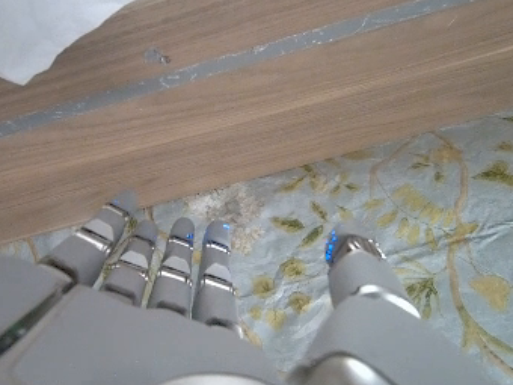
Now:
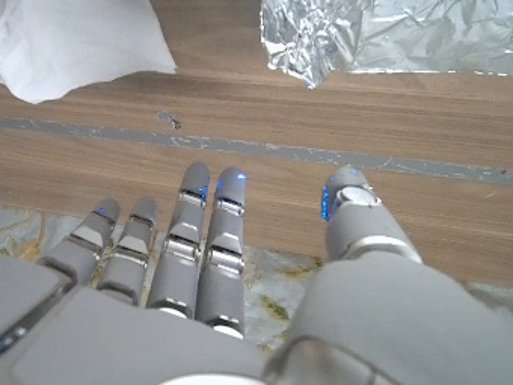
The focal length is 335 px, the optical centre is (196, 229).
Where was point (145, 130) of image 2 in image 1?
[133, 82]
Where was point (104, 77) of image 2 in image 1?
[91, 26]
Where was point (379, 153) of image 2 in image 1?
[357, 14]
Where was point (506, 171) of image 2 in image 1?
out of view
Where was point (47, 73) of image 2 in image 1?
[32, 40]
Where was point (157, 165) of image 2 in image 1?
[147, 121]
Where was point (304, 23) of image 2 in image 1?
out of view
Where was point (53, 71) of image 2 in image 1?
[38, 36]
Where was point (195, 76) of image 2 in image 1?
out of view
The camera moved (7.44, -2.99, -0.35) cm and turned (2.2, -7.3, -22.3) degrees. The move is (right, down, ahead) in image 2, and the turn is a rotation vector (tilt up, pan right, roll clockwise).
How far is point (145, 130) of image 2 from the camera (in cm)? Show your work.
In image 1: (133, 82)
Lens distortion: small, but non-square pixels can throw off triangulation
Depth by eye ~ 30.2 cm
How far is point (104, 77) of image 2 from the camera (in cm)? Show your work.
In image 1: (91, 26)
Lens distortion: small, but non-square pixels can throw off triangulation
Depth by eye ~ 23.7 cm
